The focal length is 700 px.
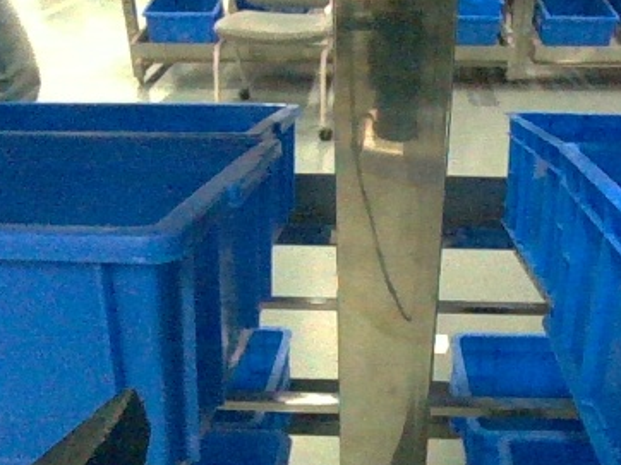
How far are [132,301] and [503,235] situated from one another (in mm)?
754

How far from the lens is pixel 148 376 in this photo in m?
0.393

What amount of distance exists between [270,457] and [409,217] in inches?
28.96

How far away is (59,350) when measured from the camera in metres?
0.392

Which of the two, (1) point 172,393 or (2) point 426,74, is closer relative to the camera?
(2) point 426,74

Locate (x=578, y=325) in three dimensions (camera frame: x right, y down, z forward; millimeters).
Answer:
(210, 72, 521)

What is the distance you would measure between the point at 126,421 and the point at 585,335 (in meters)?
0.478

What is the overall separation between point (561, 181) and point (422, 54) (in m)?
0.421

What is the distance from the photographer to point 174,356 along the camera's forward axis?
0.407m

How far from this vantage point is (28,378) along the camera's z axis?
0.400 meters

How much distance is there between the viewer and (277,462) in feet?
2.745

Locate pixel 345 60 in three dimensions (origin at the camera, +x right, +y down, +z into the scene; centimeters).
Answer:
(1.1, -5.4, 21.8)

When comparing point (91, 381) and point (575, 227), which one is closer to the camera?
point (91, 381)

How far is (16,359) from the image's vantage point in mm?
397

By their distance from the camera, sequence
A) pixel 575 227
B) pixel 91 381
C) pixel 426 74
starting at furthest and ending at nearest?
pixel 575 227
pixel 91 381
pixel 426 74

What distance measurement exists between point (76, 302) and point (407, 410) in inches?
7.67

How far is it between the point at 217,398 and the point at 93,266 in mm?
161

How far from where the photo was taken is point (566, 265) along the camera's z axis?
1.767 ft

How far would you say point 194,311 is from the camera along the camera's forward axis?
42.1 cm

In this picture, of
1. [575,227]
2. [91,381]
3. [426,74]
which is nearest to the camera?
[426,74]

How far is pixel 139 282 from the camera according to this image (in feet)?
1.229

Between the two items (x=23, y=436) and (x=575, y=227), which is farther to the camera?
(x=575, y=227)

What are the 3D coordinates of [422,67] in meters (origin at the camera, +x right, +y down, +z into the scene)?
(0.035, -0.052, 0.216)
